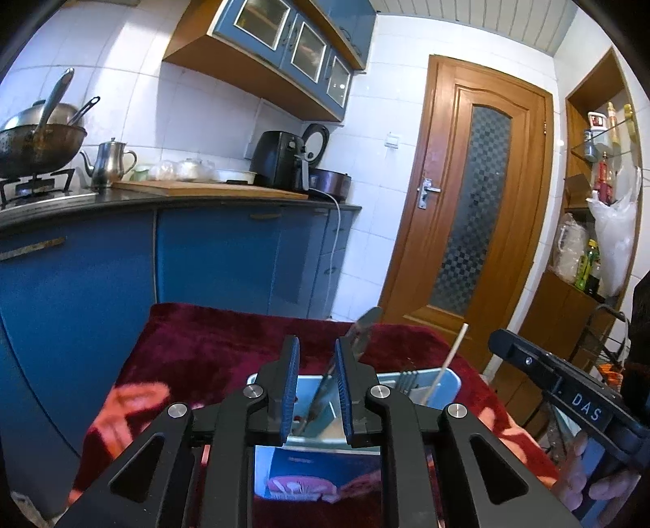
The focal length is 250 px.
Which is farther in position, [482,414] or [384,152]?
[384,152]

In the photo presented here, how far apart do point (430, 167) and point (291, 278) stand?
989 mm

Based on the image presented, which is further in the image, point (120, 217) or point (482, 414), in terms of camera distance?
point (120, 217)

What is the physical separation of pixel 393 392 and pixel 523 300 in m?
1.58

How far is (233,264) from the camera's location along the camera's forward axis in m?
0.69

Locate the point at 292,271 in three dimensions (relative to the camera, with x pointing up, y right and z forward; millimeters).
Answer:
(29, -112, 1030)

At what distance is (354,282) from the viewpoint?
63.68 inches

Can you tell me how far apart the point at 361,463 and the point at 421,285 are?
1.41 meters

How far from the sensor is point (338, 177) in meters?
1.28

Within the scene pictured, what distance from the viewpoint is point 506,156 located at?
39.88 inches

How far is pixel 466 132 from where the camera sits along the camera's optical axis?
1.07 m

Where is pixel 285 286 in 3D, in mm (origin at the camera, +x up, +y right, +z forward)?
(-36, -138, 1017)

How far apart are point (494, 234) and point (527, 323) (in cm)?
55.1

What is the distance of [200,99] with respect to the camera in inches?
31.34

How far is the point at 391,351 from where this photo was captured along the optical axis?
16.74 inches

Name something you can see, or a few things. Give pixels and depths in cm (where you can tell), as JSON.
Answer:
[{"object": "black air fryer", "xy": [280, 162], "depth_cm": 101.2}, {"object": "wok", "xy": [36, 146]}, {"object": "metal utensil", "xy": [367, 325], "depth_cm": 17.3}, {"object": "light-blue utensil holder", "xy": [453, 384], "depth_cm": 20.7}, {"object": "wooden door", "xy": [475, 211], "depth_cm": 118.4}, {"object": "dark red cloth", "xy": [203, 349], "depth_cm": 32.8}]

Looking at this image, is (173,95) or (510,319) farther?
(510,319)

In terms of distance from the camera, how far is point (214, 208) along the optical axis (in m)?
0.56
